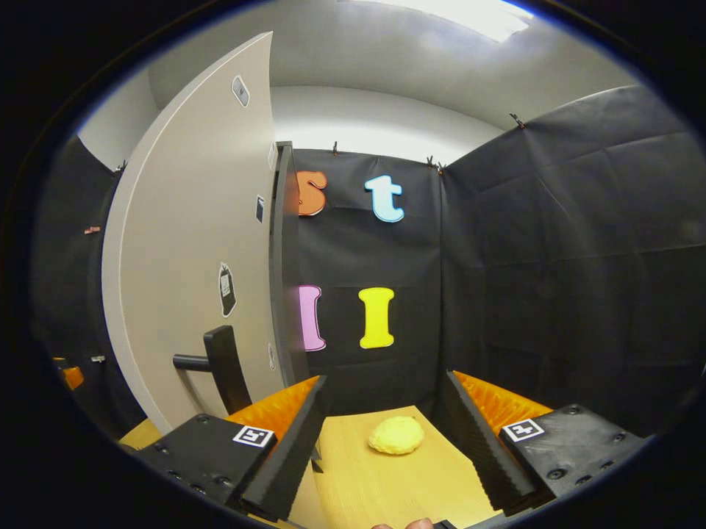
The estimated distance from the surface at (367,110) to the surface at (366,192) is eighty centimetres.
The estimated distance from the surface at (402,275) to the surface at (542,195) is sixty-eight centimetres.
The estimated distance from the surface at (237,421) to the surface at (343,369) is ninety-five centimetres.
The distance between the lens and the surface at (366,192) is one hundred three centimetres.
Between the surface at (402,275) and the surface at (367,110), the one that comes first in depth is the surface at (402,275).
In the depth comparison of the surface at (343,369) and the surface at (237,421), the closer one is the surface at (237,421).
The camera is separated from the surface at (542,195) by fifty-two centimetres.
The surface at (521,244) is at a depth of sixty-two centimetres.
